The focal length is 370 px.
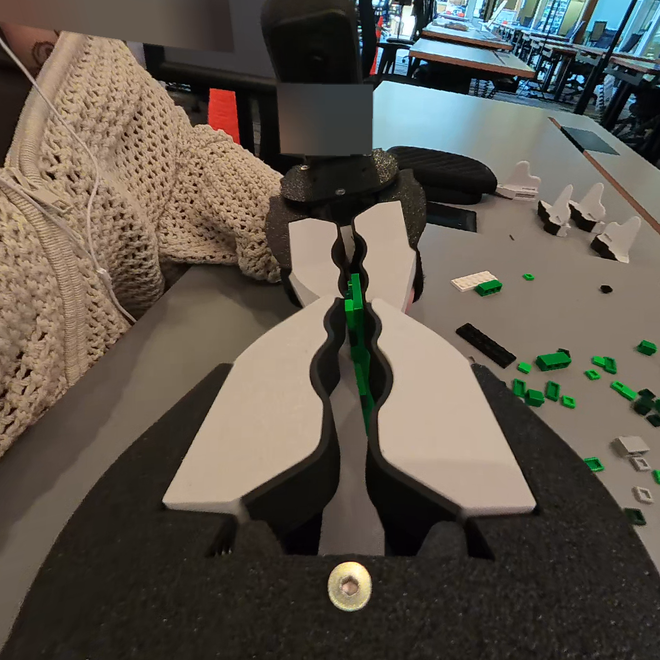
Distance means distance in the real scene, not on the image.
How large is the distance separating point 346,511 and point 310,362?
0.418 feet

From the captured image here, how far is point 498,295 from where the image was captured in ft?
1.124

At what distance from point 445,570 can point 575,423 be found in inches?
9.55

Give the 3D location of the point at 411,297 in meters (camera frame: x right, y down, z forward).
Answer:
(0.046, -0.018, 0.199)

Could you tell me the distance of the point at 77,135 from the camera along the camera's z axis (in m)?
0.238

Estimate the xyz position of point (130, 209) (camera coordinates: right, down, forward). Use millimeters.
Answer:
(-137, -84, 268)

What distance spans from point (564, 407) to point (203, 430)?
0.258m

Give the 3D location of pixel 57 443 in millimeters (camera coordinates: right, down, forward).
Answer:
(-144, 60, 208)

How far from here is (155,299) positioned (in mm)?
345

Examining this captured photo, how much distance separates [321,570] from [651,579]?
0.048 metres

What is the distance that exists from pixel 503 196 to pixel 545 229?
11.5 centimetres

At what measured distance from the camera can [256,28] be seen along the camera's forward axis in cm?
54.9

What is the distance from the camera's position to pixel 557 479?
65 millimetres

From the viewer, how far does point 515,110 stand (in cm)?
121.1

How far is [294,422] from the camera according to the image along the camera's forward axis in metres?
0.079

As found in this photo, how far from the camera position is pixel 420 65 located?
287.7 cm

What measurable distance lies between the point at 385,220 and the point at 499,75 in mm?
2778

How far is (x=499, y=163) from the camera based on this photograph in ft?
2.493
